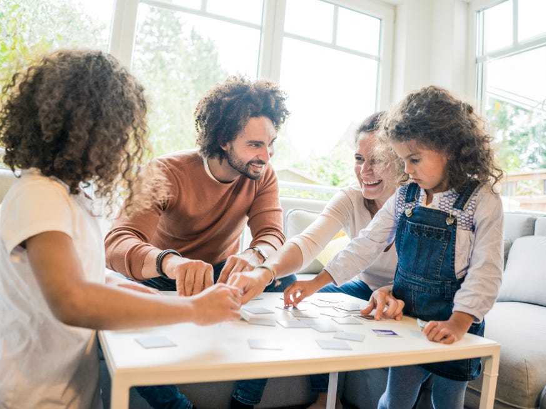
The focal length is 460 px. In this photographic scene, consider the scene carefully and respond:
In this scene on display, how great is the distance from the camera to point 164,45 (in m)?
3.32

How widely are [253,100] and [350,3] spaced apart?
8.82ft

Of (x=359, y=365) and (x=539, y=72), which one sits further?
(x=539, y=72)

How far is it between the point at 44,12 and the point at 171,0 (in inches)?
33.8

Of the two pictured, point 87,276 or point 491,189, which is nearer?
point 87,276

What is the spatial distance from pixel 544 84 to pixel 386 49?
135 cm

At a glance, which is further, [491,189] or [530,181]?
[530,181]

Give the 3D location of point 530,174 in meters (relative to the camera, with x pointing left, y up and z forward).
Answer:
(-1.87, 0.22, 3.34)

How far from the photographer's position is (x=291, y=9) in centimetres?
377

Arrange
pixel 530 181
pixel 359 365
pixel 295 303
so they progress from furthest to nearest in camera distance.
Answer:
pixel 530 181 → pixel 295 303 → pixel 359 365

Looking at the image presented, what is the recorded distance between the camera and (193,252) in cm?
173

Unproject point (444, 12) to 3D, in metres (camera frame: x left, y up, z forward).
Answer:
(-1.49, 1.66, 4.00)

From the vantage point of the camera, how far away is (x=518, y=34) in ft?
11.8

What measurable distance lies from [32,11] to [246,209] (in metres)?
2.19

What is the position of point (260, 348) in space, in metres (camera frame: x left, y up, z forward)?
(0.02, -0.26, 0.84)

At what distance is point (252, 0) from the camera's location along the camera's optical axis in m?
3.63

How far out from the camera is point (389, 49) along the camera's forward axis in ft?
13.7

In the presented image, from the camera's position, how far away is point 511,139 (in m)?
3.47

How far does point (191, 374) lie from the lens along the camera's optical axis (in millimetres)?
713

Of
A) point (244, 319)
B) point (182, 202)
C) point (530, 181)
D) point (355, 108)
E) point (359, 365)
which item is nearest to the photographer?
point (359, 365)

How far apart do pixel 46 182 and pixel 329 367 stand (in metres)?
0.60

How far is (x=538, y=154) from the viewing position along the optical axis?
3.31 meters

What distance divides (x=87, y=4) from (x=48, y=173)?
2.68 meters
